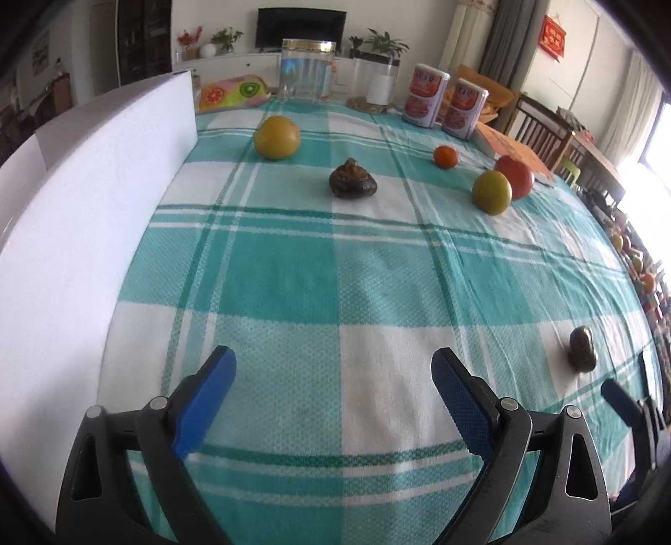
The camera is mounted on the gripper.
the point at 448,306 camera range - 0.17 m.
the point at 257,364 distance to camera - 0.13 m.
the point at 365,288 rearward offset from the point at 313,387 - 0.04 m.
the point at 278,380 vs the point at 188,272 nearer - The point at 278,380.
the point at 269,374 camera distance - 0.13 m.
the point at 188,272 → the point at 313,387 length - 0.11 m.
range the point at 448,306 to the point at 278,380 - 0.12 m.
